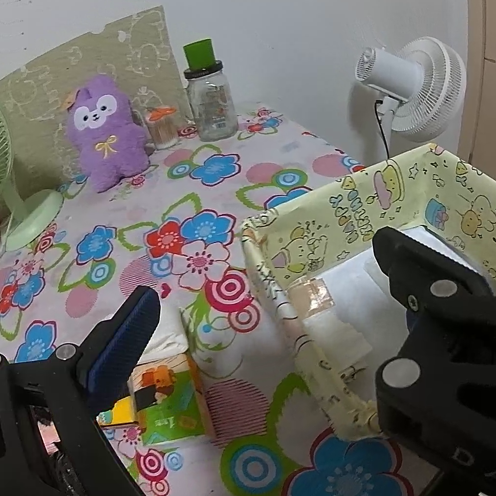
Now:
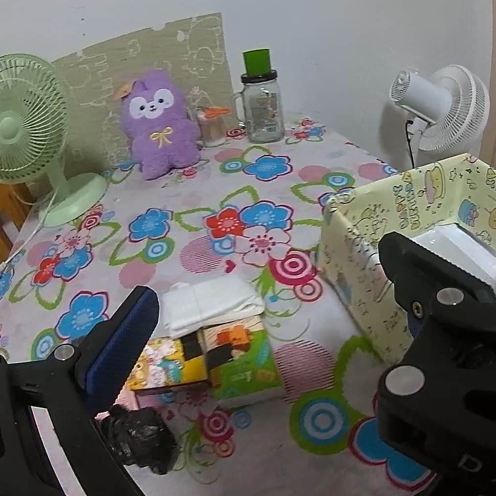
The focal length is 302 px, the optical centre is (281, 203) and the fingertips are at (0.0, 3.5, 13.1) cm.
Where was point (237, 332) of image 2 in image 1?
[161, 372]
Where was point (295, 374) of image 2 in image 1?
[226, 416]
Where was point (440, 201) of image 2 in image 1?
[399, 204]
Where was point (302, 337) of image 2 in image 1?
[234, 375]
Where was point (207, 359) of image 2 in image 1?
[135, 400]
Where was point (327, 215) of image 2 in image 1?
[242, 243]
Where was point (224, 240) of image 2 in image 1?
[162, 259]
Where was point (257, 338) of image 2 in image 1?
[180, 381]
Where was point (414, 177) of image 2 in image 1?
[358, 182]
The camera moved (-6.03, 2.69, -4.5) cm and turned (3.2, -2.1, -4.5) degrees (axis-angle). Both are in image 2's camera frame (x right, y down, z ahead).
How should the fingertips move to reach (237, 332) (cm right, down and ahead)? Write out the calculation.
In image 1: (161, 372)
Lens distortion: too large to triangulate
Estimated depth ≈ 23.5 cm
Right of the camera ≈ -3.7 cm
Down from the camera ≈ 10.8 cm
From the fingertips = (right, down, depth) - fingertips = (-3.7, 10.8, 23.5) - (0.0, 3.5, 13.1) = (-3.7, 7.3, 10.4) cm
Between the fingers? no
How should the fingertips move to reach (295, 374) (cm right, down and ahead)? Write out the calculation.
In image 1: (226, 416)
Lens distortion: too large to triangulate
Estimated depth ≈ 22.2 cm
Right of the camera ≈ 1.2 cm
Down from the camera ≈ 14.2 cm
From the fingertips = (right, down, depth) - fingertips = (1.2, 14.2, 22.2) - (0.0, 3.5, 13.1) = (1.2, 10.7, 9.1) cm
Between the fingers? no
